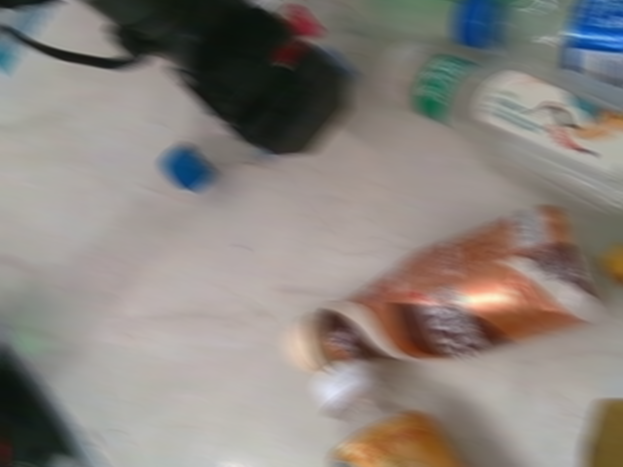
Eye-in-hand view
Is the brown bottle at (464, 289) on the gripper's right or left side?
right

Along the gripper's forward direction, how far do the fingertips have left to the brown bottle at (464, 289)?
17.9 cm

